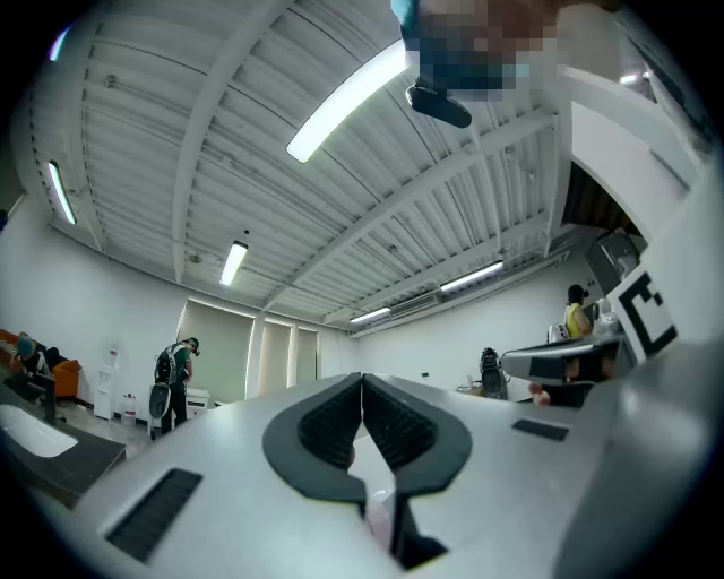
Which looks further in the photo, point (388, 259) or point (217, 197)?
point (388, 259)

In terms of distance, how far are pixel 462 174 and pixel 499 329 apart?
340.1 centimetres

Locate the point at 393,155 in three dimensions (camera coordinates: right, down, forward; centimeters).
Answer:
(31.2, -129.2, 138.9)

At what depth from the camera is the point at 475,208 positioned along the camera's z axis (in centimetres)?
195.1

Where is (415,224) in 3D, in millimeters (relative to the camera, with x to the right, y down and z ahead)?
(755, -886, 2204)

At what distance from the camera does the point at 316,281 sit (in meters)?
3.254

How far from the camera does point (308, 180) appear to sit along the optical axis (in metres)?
1.547

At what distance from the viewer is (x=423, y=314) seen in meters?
4.220

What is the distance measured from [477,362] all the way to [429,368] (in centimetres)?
124.0

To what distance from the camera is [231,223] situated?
5.950 ft

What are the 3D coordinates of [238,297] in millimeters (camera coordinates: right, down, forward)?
(-2704, 207, 3285)

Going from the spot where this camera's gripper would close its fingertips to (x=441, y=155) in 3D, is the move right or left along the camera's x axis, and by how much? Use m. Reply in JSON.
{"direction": "right", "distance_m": 0.812}

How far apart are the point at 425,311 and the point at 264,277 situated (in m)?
3.760

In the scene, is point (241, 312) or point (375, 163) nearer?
point (375, 163)

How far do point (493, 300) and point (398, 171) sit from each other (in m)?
3.649

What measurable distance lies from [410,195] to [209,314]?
4.295m

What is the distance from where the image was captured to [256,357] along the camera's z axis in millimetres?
3379

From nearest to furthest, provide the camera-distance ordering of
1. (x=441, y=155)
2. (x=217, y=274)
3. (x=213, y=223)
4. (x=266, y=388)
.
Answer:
(x=441, y=155) → (x=213, y=223) → (x=217, y=274) → (x=266, y=388)

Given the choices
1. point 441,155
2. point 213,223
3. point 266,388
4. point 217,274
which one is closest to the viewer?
point 441,155

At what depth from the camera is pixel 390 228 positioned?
2262 mm

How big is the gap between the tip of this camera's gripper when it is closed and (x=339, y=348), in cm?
559.9

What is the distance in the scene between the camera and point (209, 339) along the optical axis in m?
2.792

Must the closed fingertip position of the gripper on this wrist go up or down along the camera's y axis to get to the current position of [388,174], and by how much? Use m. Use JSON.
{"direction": "up", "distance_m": 1.242}

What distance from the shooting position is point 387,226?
2.214 meters

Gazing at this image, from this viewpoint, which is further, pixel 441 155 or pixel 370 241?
pixel 370 241

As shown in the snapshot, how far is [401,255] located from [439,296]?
2.019m

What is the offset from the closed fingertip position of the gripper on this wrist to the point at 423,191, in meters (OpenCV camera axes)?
(0.628, -1.038, 1.424)
